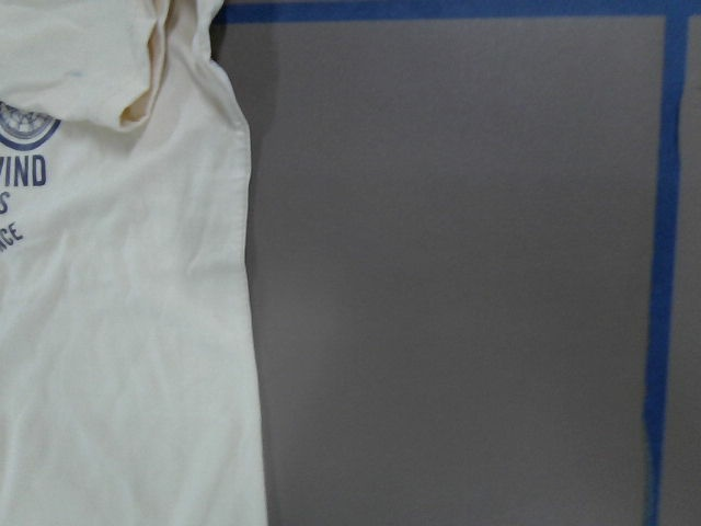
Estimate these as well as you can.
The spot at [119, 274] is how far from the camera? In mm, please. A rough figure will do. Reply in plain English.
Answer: It's about 270 millimetres away.
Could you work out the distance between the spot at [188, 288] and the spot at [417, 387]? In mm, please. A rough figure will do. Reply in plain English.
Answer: They're about 128 millimetres apart.
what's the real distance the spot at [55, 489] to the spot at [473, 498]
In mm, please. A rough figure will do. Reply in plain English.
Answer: They're about 225 millimetres apart.
